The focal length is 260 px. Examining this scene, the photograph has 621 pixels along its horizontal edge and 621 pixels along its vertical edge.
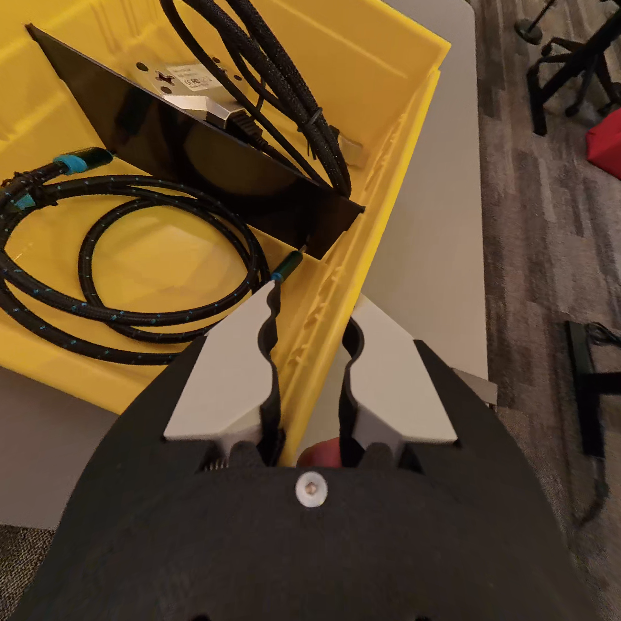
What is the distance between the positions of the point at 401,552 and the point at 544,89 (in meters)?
2.62

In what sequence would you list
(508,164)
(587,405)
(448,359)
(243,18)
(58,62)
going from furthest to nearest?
(508,164) → (587,405) → (448,359) → (58,62) → (243,18)

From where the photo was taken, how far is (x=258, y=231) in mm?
202

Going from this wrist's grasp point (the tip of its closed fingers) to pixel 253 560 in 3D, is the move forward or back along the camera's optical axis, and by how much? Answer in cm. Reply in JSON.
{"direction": "back", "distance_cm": 11.1}

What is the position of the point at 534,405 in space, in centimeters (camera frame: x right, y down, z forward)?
(90.5, 38.3, 105.2)

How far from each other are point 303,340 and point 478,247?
0.24 meters

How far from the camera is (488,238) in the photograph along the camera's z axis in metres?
1.26

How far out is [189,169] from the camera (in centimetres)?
17.4

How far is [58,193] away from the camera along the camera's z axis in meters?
0.15

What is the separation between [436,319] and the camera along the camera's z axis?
0.23 m

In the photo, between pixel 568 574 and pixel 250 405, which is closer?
pixel 568 574

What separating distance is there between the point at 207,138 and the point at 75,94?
90 millimetres

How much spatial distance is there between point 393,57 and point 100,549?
0.28 m

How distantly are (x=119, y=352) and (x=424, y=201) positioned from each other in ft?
0.96

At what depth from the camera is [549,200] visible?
1.47 m

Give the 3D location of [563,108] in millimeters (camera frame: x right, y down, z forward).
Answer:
(1757, -1406, 1811)

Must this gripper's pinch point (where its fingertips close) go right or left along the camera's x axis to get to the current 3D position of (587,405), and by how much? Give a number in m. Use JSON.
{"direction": "right", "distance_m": 1.142}

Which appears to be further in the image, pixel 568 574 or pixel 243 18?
pixel 243 18

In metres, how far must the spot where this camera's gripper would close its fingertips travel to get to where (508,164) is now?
1.92

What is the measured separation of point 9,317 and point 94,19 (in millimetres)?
181

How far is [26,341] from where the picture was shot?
114mm

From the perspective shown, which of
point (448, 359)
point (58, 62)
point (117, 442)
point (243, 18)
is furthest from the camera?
point (448, 359)

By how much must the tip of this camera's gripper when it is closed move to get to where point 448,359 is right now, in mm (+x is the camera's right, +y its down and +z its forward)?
(119, 57, 73)

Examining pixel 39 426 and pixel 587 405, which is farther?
pixel 587 405

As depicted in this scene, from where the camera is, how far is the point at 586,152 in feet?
5.62

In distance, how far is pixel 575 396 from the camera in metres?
1.11

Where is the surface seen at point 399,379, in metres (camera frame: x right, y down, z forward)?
(0.026, 0.021, 0.077)
